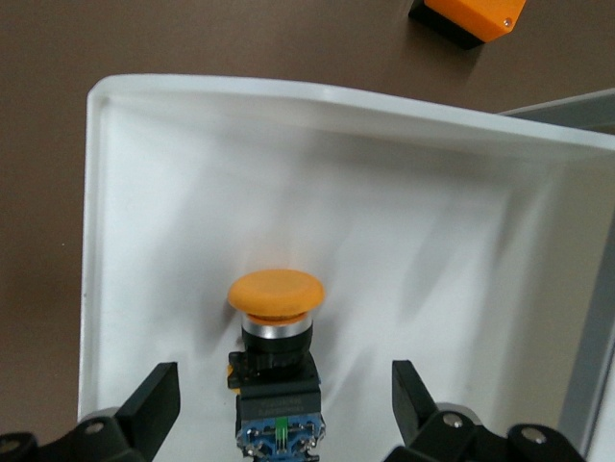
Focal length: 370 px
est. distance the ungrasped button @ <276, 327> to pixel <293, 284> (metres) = 0.02
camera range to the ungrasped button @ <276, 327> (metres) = 0.14
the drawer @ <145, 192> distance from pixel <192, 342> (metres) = 0.07
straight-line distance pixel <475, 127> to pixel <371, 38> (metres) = 0.29
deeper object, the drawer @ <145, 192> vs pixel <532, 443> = drawer @ <145, 192>
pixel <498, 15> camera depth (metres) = 0.32
